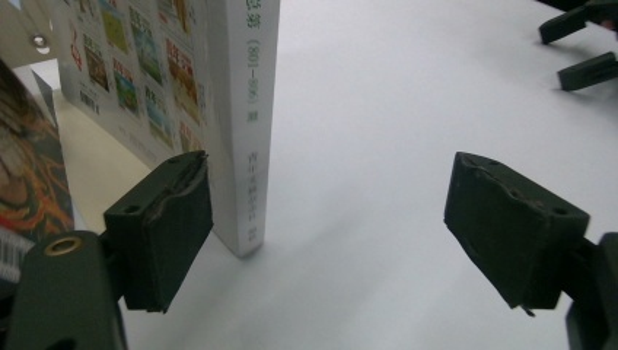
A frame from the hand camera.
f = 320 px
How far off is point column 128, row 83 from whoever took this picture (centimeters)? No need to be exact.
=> Roughly 17 centimeters.
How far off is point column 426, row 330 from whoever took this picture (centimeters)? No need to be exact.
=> Roughly 15 centimeters.
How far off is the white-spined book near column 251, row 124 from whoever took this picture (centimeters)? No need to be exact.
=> Roughly 12 centimeters.
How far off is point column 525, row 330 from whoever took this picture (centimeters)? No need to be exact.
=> Roughly 16 centimeters.
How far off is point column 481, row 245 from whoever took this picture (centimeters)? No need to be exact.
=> Roughly 9 centimeters.
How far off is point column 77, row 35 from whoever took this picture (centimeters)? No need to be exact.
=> Roughly 19 centimeters.
